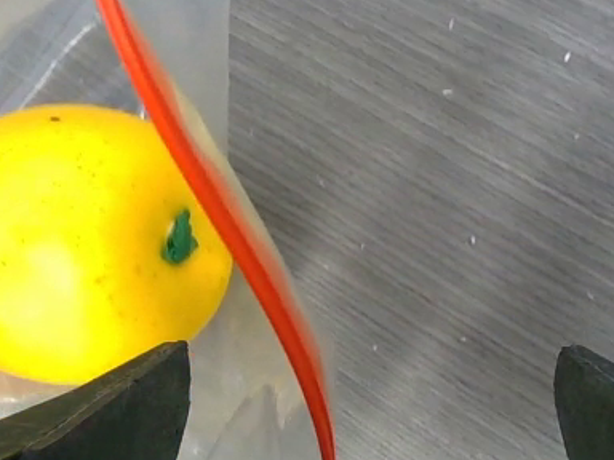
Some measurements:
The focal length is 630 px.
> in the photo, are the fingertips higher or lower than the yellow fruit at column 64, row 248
In the photo, the fingertips appear lower than the yellow fruit at column 64, row 248.
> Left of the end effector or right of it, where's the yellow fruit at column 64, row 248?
Left.
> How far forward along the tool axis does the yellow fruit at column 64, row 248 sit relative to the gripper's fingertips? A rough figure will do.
1 inch.
